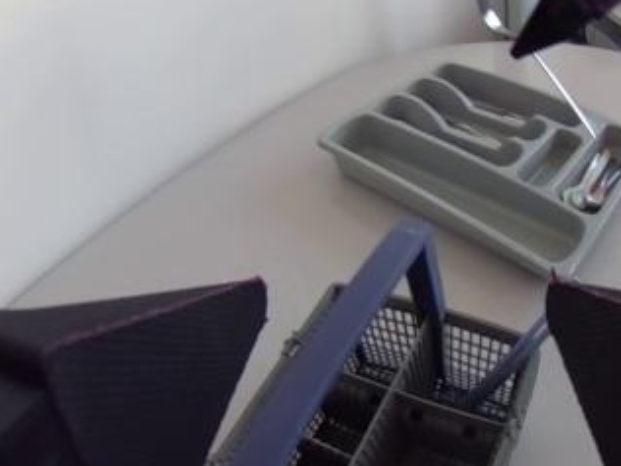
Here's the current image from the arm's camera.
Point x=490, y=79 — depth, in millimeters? 614 mm.
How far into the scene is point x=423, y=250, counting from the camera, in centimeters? 21.8 cm.
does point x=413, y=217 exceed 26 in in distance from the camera No.
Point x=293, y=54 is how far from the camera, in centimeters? 77.9 cm.
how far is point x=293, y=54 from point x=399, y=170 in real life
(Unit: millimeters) 353 mm.
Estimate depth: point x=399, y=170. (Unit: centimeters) 57.8 cm.
